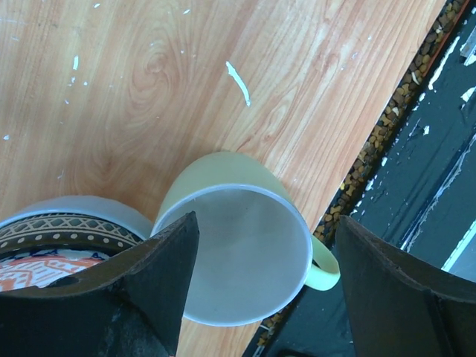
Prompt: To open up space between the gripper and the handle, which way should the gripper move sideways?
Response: left

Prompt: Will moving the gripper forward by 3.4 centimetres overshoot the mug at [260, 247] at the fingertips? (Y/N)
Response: Y

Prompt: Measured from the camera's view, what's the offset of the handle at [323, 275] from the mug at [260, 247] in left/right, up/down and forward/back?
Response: right: 3.8 centimetres / down: 1.4 centimetres / back: 1.1 centimetres

